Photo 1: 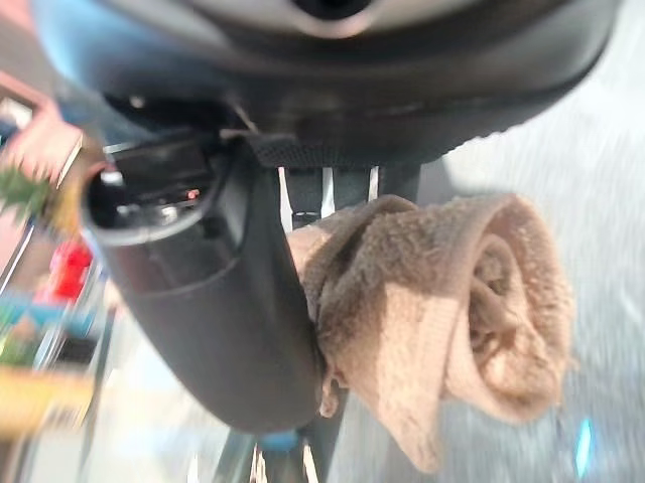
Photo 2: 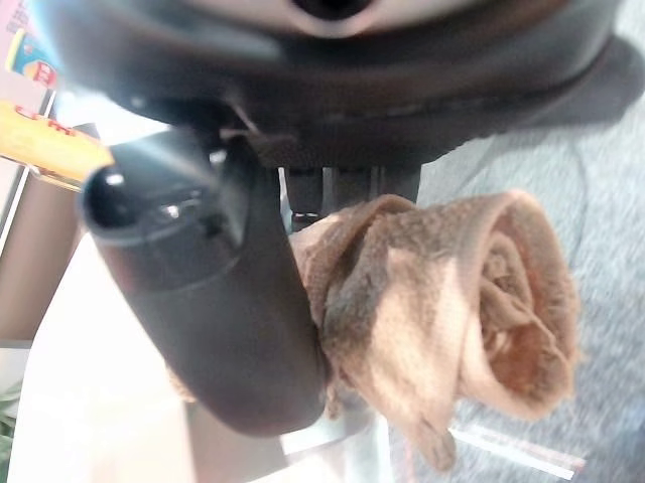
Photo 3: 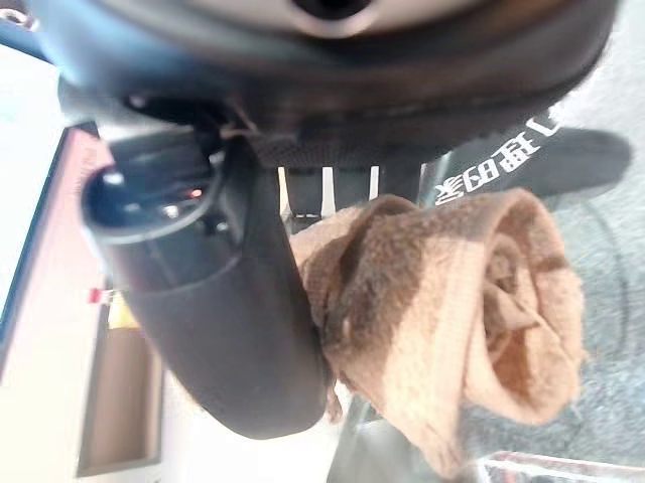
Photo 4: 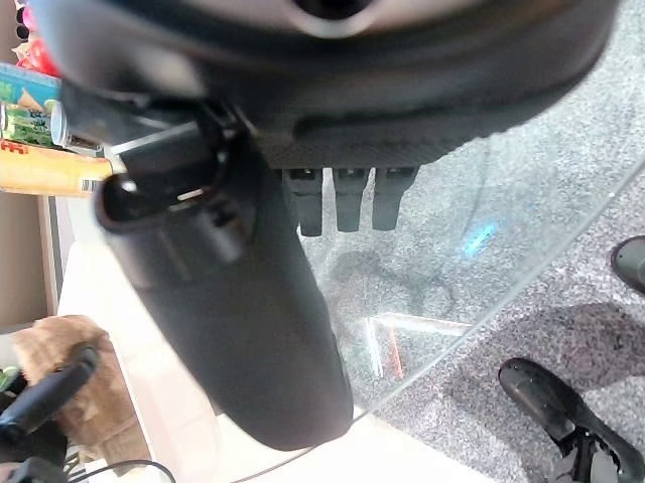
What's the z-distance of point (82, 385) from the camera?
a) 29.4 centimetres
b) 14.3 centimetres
a)
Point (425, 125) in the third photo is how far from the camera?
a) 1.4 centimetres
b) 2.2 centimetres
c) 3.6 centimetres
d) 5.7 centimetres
d)
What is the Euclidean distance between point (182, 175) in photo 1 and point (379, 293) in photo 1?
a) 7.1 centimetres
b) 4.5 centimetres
b)
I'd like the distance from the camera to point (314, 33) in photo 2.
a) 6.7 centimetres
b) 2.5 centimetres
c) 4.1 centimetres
c)
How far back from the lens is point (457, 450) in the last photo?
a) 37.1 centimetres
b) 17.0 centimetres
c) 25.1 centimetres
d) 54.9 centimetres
d)
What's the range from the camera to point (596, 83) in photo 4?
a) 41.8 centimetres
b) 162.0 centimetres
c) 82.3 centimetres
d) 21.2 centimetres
a)
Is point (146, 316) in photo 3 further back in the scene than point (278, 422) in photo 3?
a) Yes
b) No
b)
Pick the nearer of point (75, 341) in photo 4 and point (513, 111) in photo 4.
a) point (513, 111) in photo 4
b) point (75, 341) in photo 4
a)
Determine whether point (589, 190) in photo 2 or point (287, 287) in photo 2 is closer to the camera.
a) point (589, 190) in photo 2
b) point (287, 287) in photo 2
b)
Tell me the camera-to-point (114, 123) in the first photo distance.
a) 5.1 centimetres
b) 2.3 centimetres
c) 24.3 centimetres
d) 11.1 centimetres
a)
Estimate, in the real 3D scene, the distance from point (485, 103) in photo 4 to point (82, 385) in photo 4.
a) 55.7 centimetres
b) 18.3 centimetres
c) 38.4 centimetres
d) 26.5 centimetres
c)
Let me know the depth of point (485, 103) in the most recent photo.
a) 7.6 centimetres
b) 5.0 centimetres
b)
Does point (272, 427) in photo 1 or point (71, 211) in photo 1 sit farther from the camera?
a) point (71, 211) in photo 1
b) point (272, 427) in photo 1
a)
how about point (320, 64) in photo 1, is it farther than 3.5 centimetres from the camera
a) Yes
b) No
a)
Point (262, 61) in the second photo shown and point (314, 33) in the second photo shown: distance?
0.9 centimetres.
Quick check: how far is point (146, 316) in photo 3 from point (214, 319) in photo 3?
1.3 centimetres.
